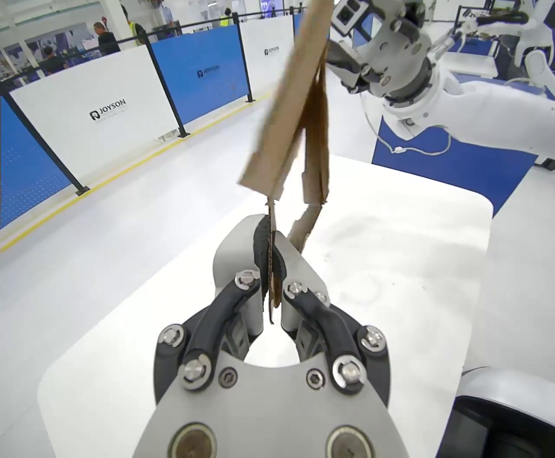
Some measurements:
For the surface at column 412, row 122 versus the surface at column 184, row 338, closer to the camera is the surface at column 184, row 338.
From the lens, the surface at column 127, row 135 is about 7 ft away.
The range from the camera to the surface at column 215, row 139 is 8 ft.
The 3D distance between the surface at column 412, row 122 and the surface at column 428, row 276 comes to 1 ft.
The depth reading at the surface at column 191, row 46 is 8 ft.
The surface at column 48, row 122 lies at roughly 6 ft from the camera.
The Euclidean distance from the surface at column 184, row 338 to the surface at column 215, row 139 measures 9 ft.
